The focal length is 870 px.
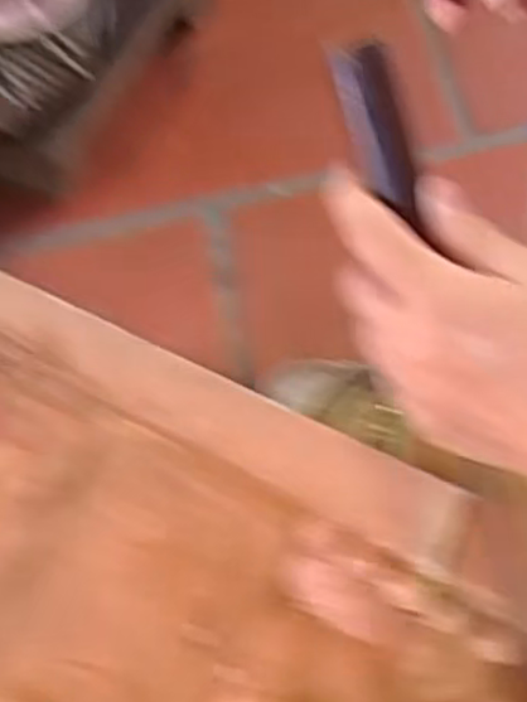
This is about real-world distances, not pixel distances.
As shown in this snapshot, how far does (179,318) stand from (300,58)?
0.268 meters

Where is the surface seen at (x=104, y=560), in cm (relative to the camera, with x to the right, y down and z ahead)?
(-7.5, 9.8, 45.5)

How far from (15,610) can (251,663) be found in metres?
0.127

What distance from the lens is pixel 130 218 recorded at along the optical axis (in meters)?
0.787

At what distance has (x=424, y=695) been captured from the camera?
1.362ft

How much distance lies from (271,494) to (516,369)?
6.59 inches

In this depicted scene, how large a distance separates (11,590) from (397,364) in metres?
0.254

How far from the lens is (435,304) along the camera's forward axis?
0.982 ft

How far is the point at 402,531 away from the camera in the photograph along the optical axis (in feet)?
1.321

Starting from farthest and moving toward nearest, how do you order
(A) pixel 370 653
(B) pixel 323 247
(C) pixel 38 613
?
(B) pixel 323 247
(C) pixel 38 613
(A) pixel 370 653

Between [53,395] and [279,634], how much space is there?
0.544ft

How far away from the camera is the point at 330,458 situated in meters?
0.420

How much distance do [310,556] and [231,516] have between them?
0.042 meters

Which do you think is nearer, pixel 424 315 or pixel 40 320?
pixel 424 315

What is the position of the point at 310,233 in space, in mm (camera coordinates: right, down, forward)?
(41, -102, 752)

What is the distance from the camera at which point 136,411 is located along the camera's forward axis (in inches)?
17.95

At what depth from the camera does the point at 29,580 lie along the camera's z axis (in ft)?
1.550

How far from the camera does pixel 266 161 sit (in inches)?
30.61

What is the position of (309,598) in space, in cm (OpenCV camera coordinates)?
(2.3, 11.1, 42.5)

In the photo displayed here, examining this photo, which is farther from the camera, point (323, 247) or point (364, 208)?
point (323, 247)

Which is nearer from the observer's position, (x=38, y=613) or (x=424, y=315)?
(x=424, y=315)

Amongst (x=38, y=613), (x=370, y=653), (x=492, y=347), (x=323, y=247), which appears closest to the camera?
(x=492, y=347)

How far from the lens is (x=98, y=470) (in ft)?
1.514
